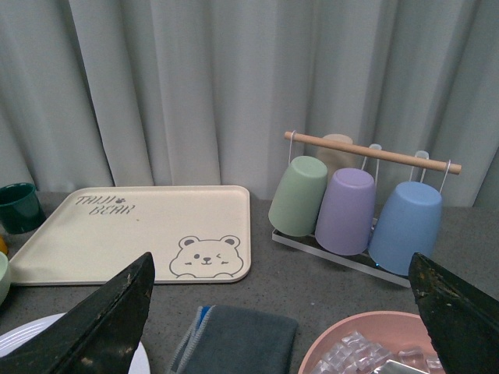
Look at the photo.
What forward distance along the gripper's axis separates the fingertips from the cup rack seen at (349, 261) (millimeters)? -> 285
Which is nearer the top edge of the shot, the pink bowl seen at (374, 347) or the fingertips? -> the fingertips
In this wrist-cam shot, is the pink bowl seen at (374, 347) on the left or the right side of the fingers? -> right
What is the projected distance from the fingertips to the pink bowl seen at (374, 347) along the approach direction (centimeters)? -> 10.5
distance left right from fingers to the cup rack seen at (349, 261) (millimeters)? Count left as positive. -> -145
